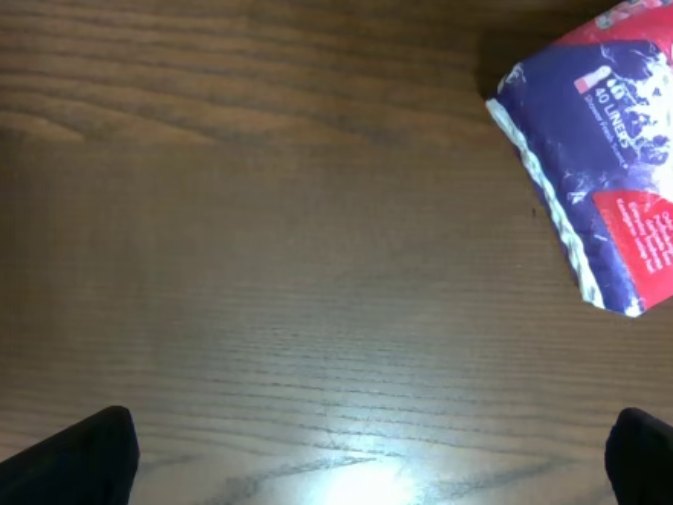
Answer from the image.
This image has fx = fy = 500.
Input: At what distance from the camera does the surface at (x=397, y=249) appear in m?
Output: 0.279 meters
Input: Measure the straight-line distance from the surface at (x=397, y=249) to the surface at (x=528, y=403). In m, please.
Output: 0.118 meters
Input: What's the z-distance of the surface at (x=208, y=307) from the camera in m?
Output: 0.289 meters
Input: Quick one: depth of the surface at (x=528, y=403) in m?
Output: 0.279 meters
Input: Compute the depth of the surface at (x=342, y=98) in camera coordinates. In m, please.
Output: 0.277 meters
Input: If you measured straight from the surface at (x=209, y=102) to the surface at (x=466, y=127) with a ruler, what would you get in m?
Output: 0.144 meters
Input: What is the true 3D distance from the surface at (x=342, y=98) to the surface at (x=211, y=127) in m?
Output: 0.075 meters
